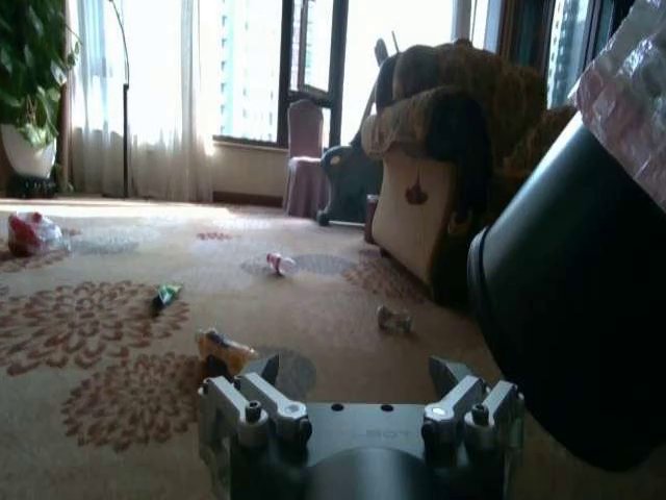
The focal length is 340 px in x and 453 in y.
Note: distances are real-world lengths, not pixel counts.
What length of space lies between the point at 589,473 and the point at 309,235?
6.350ft

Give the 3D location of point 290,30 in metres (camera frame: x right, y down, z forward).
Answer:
(-0.494, -1.781, 3.610)

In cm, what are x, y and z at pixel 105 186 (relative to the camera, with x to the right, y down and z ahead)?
(-222.9, -47.6, 324.1)

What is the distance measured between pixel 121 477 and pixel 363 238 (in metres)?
2.089

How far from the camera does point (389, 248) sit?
6.061 feet

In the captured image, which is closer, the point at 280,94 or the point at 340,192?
the point at 340,192

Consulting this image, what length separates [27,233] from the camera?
1407mm

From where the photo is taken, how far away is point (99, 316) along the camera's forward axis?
1.011 m

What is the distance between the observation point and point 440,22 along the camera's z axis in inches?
150.91

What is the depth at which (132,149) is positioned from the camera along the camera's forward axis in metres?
3.264

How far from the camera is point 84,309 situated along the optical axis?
1.038 meters

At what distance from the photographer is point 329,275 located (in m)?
1.622

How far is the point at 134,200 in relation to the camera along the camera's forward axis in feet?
10.059

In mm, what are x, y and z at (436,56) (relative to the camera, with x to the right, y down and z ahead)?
(541, -799, 1832)

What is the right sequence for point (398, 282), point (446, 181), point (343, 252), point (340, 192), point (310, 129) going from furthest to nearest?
point (310, 129) → point (340, 192) → point (343, 252) → point (398, 282) → point (446, 181)

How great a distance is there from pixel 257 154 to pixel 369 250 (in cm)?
193.2

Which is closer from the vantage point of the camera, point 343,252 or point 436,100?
point 436,100

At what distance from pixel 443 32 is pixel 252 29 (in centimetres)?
211.7

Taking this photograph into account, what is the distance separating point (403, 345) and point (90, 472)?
0.789 m

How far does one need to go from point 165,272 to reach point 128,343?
55.2 centimetres

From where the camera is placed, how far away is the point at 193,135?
3.354 metres

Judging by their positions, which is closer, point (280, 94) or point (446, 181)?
point (446, 181)

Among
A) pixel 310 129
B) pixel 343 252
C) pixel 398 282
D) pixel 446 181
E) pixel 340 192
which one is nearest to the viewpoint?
pixel 446 181
